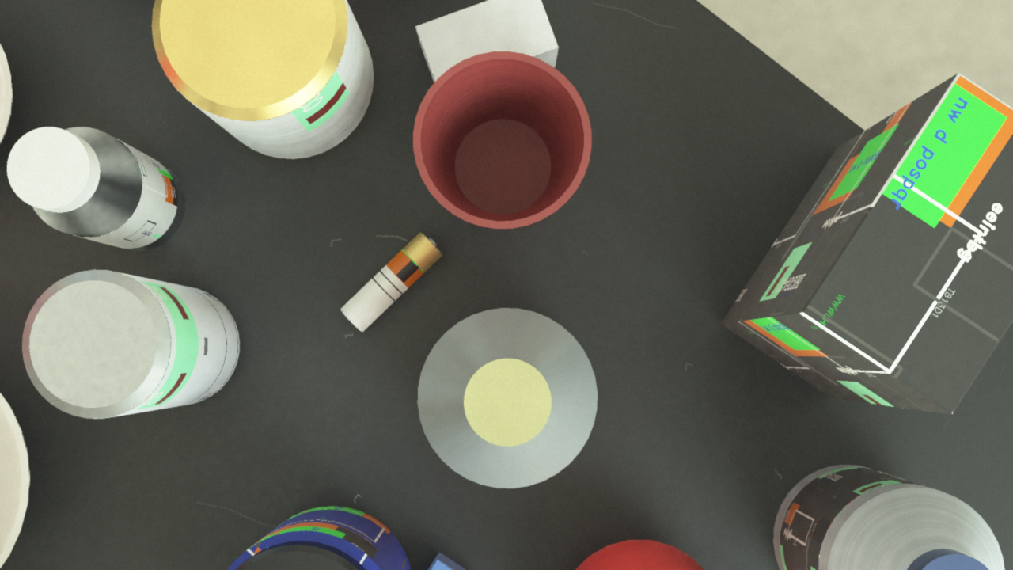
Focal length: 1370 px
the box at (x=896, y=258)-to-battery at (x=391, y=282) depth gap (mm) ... 153
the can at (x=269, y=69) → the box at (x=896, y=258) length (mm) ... 237
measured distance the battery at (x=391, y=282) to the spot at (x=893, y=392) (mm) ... 227
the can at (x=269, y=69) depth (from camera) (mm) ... 511
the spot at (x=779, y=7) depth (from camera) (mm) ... 1420
